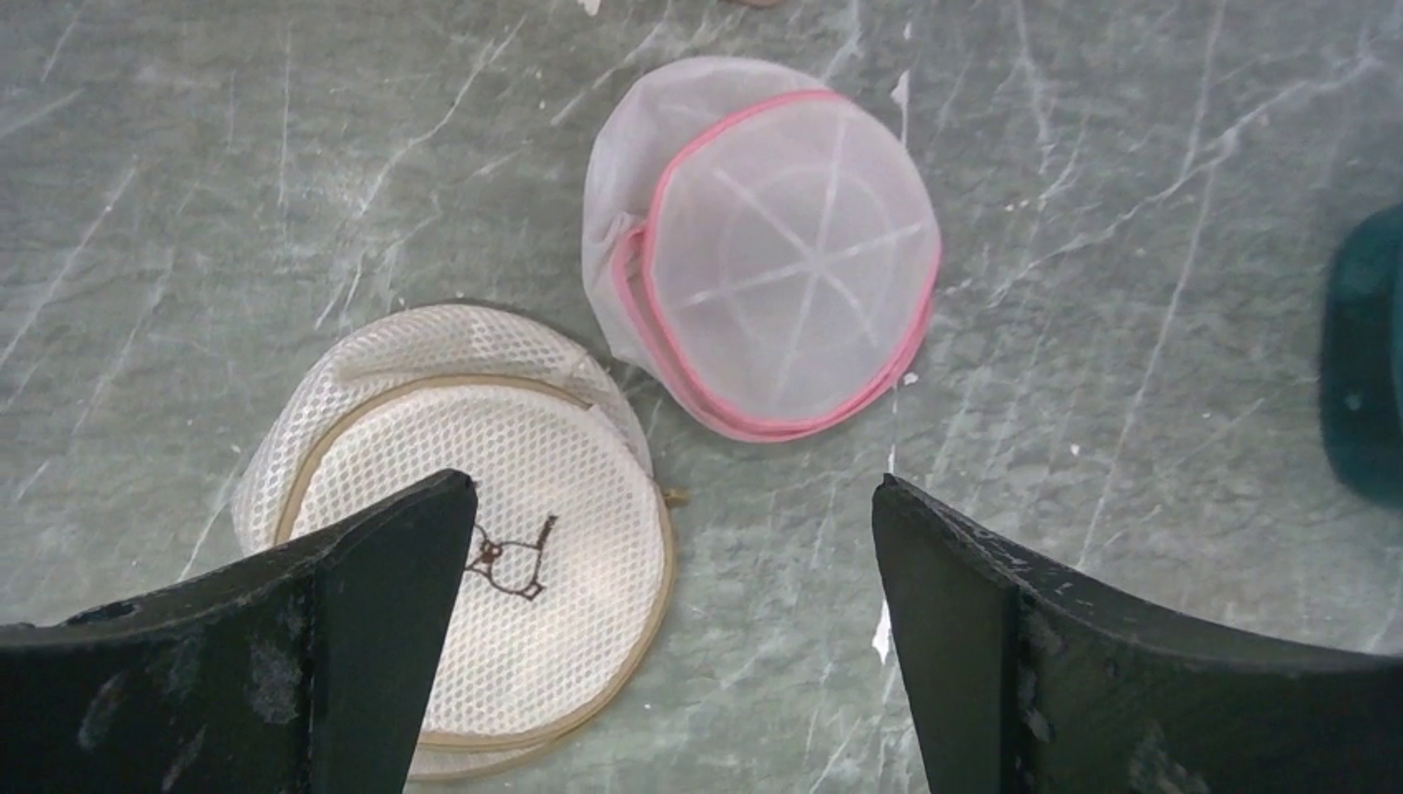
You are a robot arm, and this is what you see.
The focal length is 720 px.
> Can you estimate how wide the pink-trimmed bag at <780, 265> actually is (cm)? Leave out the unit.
19.4
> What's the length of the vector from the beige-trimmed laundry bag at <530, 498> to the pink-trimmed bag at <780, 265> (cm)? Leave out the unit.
15.3
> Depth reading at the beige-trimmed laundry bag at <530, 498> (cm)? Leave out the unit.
31.2
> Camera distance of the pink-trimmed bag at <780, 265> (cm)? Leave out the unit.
32.7
